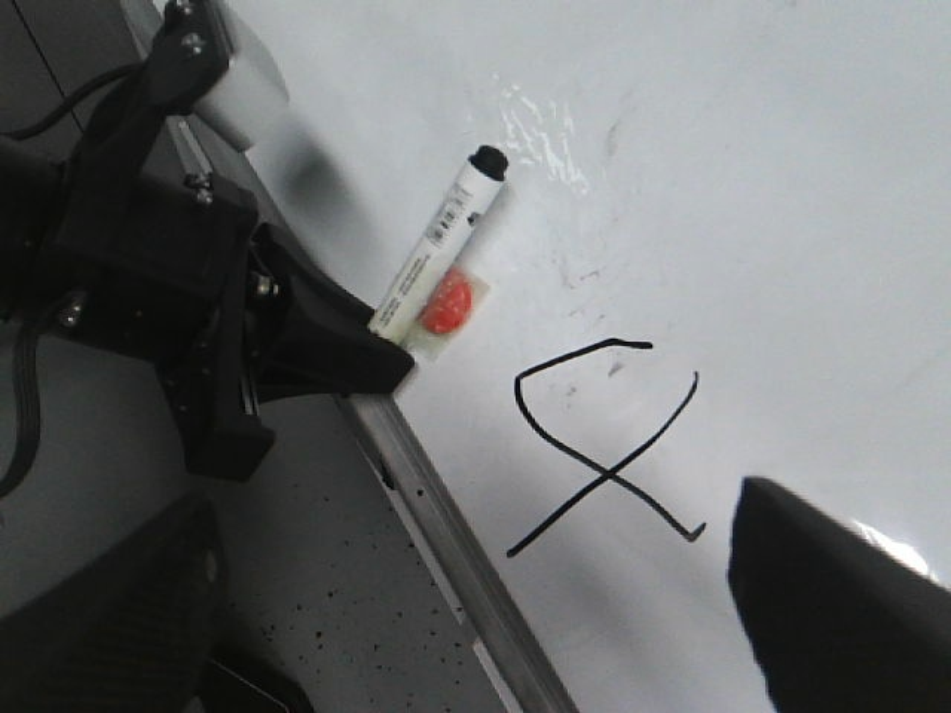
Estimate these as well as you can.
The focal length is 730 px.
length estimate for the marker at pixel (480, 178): 3.5 in.
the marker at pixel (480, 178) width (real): 0.6 in.
